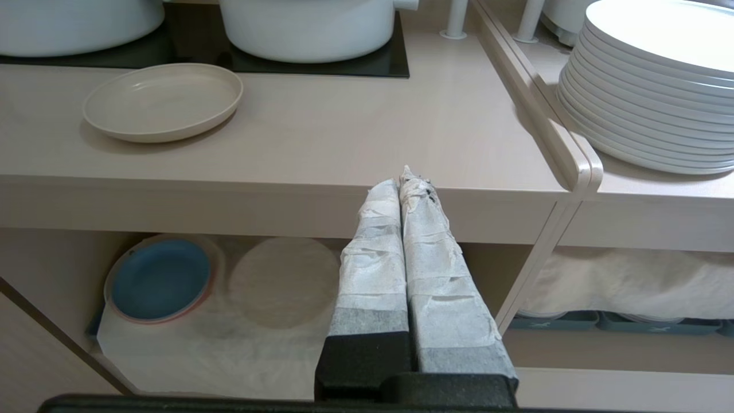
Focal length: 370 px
Operator: Hey, which is nearer the camera, point (14, 263) or point (396, 149)? Use a full sentence.
Robot: When point (14, 263) and point (396, 149) are compared by distance to the camera, the closer is point (396, 149).
Operator: Depth reading at point (194, 380)? Round it. Use a full sentence.
Robot: The depth at point (194, 380) is 0.80 m.
Operator: Give the 3D distance separating point (14, 263) and point (484, 236). Round it. Tell me briefly.
Robot: Straight-line distance, point (14, 263) to point (484, 236): 0.72 m.
Operator: Give an estimate of the distance between point (411, 117) and point (687, 189). Round it. Use a full sentence.
Robot: A string stretched from point (411, 117) to point (687, 189) would measure 0.33 m.
Operator: Is point (391, 133) less than 0.2 m away from where the picture was taken?
Robot: No
Operator: Could you work out the distance between point (396, 149) and point (391, 133)? Round it. Use a full sentence.
Robot: The segment joining point (396, 149) and point (391, 133) has a length of 0.03 m.
Operator: At what distance from the camera does point (687, 189) appear? Round it. Use a full sentence.
Robot: The picture puts point (687, 189) at a depth of 0.42 m.
